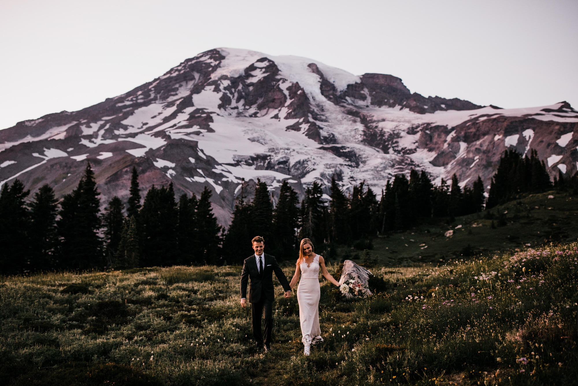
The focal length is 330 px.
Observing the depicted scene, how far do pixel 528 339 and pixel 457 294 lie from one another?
4934mm

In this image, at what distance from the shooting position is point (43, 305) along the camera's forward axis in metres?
12.1

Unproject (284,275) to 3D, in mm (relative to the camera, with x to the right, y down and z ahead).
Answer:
(-128, 2217, 8781)

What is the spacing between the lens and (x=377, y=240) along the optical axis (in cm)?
6394

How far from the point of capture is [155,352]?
27.7 feet

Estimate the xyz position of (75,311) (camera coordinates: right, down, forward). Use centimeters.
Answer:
(-775, 429, 1187)

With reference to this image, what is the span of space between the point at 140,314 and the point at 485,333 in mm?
10942

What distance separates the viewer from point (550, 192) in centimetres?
5550

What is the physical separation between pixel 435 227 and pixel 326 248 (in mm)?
23644

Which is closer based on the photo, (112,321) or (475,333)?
(475,333)

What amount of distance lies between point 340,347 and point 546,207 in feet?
180

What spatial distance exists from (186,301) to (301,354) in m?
7.69

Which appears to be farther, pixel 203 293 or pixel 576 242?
pixel 203 293

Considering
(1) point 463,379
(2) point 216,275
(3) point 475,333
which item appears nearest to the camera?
(1) point 463,379

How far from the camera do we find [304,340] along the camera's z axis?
27.8 ft

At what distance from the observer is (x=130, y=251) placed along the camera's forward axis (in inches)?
1799

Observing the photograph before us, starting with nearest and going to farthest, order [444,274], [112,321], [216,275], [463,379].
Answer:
1. [463,379]
2. [112,321]
3. [444,274]
4. [216,275]

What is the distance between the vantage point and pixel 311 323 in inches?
340

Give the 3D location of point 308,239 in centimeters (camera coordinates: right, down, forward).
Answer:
(57, 136, 949)

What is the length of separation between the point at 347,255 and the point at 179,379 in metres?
42.4

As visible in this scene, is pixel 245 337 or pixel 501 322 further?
pixel 245 337

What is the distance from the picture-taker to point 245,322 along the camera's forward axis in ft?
35.8

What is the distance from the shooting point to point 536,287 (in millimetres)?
8500
